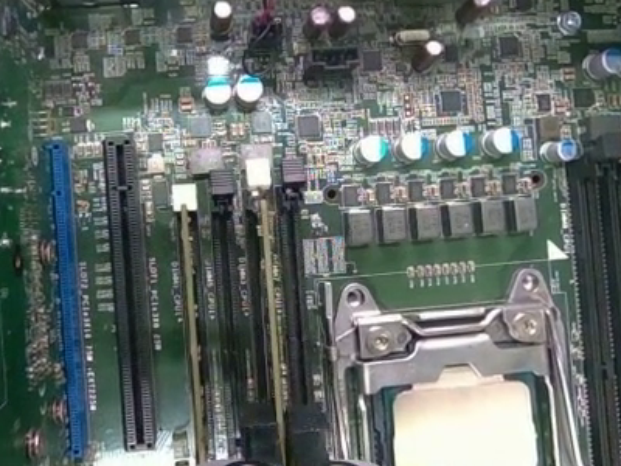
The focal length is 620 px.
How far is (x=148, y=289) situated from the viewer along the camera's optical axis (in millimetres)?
181

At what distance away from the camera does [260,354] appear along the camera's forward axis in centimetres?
17.9

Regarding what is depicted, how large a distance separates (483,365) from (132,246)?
0.365 ft

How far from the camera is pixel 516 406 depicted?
195 mm

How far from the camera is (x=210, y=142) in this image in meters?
0.184

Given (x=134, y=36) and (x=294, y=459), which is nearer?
(x=294, y=459)

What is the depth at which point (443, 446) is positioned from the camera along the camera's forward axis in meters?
0.191

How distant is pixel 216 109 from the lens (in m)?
0.184

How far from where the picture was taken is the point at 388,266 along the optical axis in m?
0.194

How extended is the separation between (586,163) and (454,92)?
47 mm

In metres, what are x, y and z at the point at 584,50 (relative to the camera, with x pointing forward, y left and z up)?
(0.205, -0.089, 0.059)

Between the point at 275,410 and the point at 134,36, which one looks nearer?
the point at 275,410

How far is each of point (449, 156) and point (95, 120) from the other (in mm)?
108

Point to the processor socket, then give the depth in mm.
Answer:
(455, 421), 192 mm

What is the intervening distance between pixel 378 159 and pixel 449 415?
79mm

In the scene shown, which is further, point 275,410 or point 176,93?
point 176,93

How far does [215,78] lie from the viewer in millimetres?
182

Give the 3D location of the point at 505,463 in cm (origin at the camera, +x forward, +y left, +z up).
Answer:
(19.5, -5.8, -6.9)
